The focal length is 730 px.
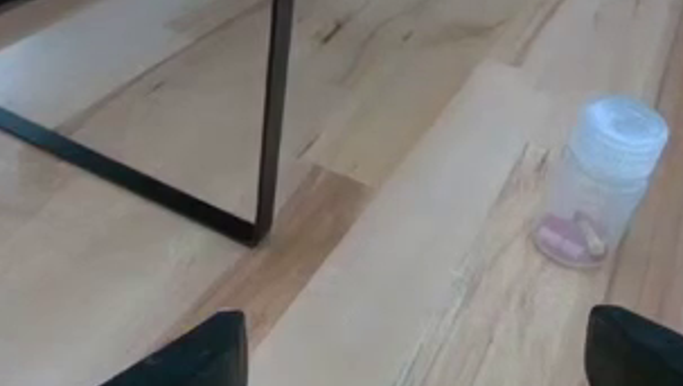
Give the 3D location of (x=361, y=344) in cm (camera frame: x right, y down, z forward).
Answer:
(0.7, 5.1, 24.3)

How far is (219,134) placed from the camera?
32.5 centimetres

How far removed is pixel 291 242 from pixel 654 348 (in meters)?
0.197

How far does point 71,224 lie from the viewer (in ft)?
0.875

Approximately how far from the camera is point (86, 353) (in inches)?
8.82

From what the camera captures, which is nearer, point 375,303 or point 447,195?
point 375,303

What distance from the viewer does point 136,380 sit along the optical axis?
0.263ft

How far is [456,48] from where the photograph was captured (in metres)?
0.423

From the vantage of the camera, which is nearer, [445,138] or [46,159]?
[46,159]

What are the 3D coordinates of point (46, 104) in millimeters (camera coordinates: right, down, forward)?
(-129, -38, 322)

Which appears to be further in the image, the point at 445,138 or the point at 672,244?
the point at 445,138

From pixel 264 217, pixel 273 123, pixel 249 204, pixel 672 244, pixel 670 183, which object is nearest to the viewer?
pixel 273 123

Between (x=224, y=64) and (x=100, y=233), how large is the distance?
135 mm

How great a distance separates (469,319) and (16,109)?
0.210 meters

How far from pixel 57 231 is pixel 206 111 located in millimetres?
97

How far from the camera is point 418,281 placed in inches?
10.66

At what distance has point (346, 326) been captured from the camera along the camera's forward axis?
24.8 cm

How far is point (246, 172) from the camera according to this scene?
306mm

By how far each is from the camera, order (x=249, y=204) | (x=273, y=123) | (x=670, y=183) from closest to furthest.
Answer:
1. (x=273, y=123)
2. (x=249, y=204)
3. (x=670, y=183)

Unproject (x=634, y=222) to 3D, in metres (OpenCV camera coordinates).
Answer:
(0.129, 0.013, 0.319)

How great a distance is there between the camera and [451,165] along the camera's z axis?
0.332m

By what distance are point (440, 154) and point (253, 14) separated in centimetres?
15.1

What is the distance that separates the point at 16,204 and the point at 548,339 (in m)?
0.200
